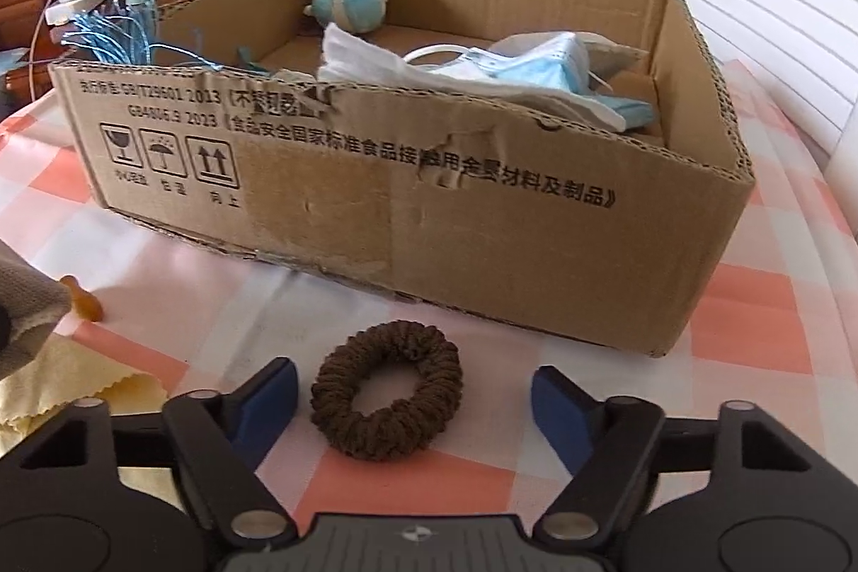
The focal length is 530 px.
For the brown scrunchie, is its width over 3 inches? Reply YES or NO.

NO.

